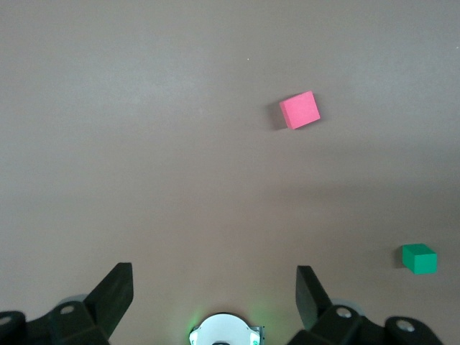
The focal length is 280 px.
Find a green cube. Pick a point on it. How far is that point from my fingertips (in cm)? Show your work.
Where the fingertips would meet: pixel (214, 280), depth ≈ 16.4 cm
Green cube: pixel (418, 259), depth ≈ 63.1 cm
Ahead = object depth - fingertip depth = 63.1 - 16.4 = 46.7 cm
Right of the fingertips ≈ 43.7 cm
Down from the fingertips ≈ 12.9 cm
Total distance = √(ahead² + right² + down²) = √(46.7² + 43.7² + 12.9²) = 65.2 cm
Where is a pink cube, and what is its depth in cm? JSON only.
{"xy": [300, 110], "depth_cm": 55.8}
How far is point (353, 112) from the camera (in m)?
0.611
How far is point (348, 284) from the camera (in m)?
0.708
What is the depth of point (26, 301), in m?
0.753
